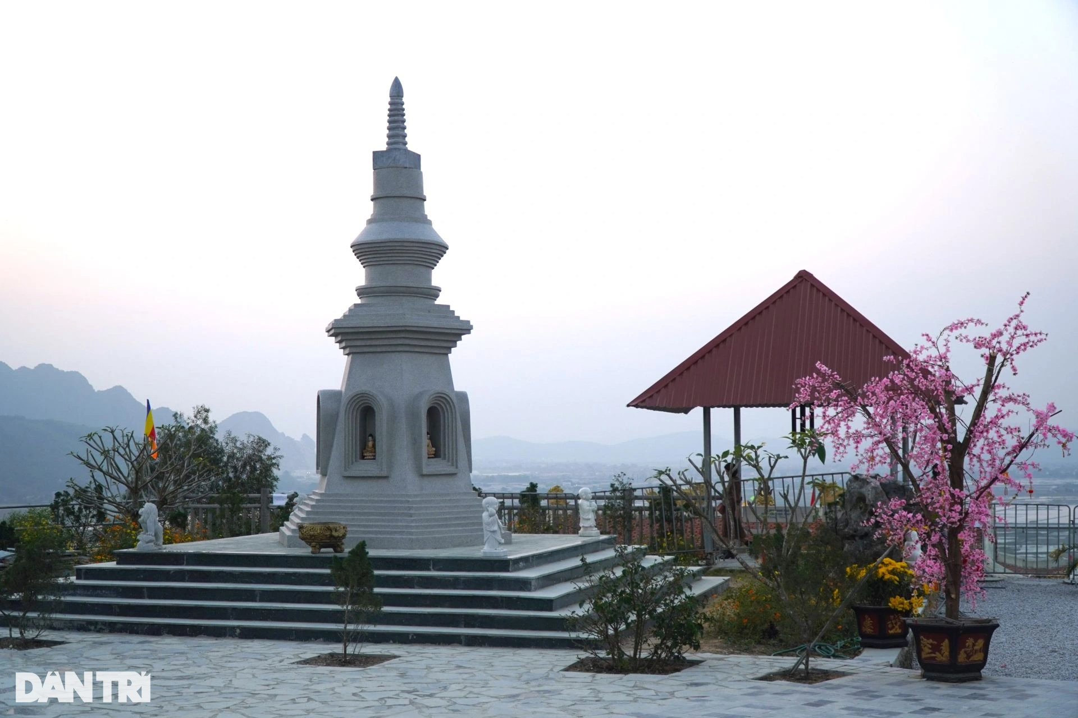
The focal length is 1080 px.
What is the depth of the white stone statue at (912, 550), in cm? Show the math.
Opposite edges: (911, 529), (911, 566)
Actual span ≈ 35.4 cm
Span in pixels = 566 - 529 = 37 px
Depth = focal length * actual span / span in pixels = 1080 * 35.4 / 37 = 1033.3 cm
